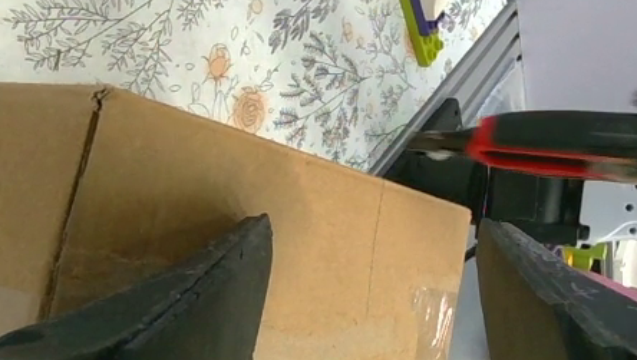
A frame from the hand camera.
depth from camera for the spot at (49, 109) about 12.3 cm
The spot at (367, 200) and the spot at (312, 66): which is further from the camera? the spot at (312, 66)
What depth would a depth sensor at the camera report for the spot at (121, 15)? about 30.3 cm
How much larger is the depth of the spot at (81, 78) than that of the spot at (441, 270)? about 4.0 cm
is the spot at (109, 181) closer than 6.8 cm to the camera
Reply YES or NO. NO
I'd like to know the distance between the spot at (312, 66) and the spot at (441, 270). about 21.9 cm
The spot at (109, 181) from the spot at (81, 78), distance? about 19.0 cm
